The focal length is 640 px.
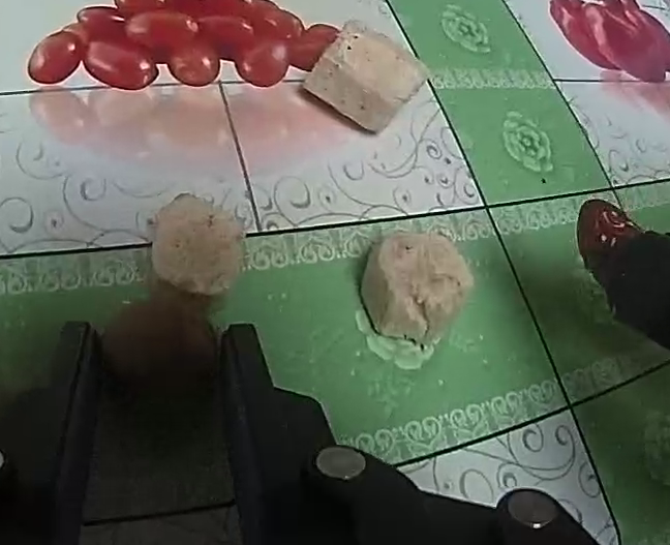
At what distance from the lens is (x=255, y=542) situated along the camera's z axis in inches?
3.07

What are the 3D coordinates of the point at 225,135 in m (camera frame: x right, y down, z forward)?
(-0.027, -0.035, 0.158)

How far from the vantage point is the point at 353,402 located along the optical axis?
5.46 inches

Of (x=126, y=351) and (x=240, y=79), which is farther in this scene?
(x=240, y=79)

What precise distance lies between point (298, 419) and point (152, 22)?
0.415 feet

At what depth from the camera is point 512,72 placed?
8.26 inches

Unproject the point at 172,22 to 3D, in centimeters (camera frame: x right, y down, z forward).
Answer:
(-4.5, -7.2, 17.0)

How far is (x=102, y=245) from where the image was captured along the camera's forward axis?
5.32 inches

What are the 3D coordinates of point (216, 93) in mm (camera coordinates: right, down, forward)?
(-31, -48, 164)

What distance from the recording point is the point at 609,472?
151 mm

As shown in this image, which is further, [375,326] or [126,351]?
[375,326]

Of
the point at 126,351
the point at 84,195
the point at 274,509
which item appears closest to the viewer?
the point at 274,509

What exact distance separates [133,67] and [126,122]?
19 mm

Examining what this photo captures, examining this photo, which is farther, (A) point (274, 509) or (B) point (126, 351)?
(B) point (126, 351)

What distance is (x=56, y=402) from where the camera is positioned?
89 millimetres

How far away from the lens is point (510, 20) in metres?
0.226

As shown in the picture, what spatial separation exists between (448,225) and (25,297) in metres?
0.108

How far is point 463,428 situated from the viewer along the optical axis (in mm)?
144

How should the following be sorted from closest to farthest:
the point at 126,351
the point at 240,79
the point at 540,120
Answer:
1. the point at 126,351
2. the point at 240,79
3. the point at 540,120

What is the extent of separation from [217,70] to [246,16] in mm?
26

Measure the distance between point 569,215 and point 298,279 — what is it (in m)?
0.092

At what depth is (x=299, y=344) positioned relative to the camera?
141 millimetres

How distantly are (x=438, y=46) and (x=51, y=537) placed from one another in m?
0.186
